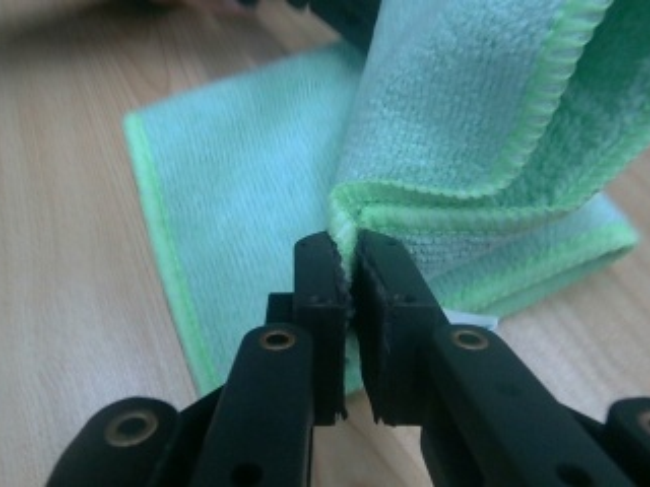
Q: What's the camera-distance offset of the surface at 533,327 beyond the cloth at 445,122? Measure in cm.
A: 2.5cm
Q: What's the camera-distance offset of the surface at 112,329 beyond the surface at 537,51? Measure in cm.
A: 6.2cm
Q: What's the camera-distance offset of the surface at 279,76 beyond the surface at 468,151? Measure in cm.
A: 7.4cm
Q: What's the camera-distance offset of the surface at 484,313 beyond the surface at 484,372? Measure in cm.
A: 4.6cm
